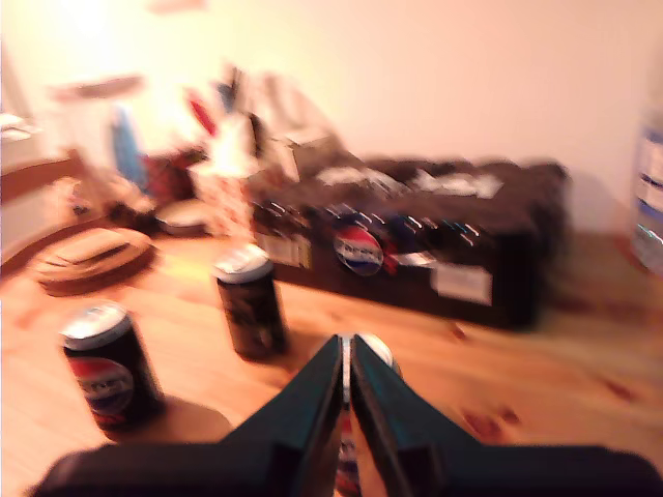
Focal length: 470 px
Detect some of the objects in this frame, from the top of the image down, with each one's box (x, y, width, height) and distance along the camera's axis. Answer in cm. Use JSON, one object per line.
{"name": "black pepsi multipack", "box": [254, 157, 314, 171], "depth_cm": 50.4}
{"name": "black pepsi can", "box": [213, 243, 74, 116], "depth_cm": 48.4}
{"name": "black pepsi can", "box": [61, 301, 103, 131], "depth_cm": 41.2}

